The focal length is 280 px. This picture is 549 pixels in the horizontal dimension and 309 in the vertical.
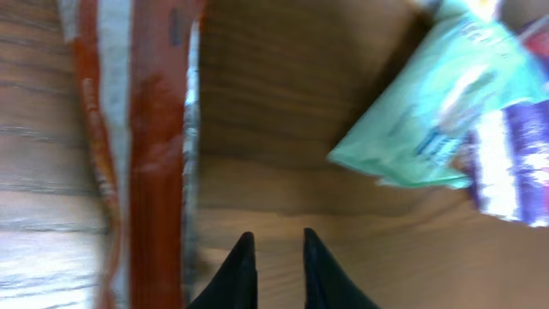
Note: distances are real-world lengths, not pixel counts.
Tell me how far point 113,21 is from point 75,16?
1.4cm

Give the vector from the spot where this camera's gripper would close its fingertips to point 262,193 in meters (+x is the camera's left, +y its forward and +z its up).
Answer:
(0.005, 0.053, 0.014)

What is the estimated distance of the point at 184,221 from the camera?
0.121 m

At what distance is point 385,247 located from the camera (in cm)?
20.5

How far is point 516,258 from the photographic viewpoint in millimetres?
337

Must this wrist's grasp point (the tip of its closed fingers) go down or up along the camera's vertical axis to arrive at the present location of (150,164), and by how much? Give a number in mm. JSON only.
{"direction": "up", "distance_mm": 30}

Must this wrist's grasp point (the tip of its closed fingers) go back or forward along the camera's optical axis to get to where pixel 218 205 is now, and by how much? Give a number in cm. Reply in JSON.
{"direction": "forward", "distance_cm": 4.1}

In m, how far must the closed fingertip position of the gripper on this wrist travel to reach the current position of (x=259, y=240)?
0.057

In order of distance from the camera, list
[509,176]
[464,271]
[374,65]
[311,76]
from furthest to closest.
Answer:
[464,271] > [509,176] > [374,65] > [311,76]

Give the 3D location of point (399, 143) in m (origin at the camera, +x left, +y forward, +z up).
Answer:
(-0.072, 0.156, 0.005)

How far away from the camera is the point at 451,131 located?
0.157 metres

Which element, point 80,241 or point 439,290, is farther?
point 439,290

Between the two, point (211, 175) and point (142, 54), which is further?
point (211, 175)

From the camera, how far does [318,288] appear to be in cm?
6.0

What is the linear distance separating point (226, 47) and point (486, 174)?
230 mm

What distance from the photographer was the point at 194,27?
0.116 metres

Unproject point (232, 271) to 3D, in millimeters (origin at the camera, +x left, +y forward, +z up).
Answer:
(9, 67, -28)

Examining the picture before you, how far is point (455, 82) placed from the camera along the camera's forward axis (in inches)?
6.19

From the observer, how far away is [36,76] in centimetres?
9.7

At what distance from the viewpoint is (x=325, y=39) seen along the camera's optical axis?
0.515 ft

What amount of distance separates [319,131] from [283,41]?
0.053 meters

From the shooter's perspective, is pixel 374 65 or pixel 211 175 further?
pixel 374 65

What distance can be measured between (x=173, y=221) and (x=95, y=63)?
6.7 cm

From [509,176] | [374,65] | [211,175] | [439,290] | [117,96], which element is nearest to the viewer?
[117,96]

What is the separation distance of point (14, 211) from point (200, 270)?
0.077 meters

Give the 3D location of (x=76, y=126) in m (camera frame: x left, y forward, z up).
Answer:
(0.073, 0.104, 0.010)
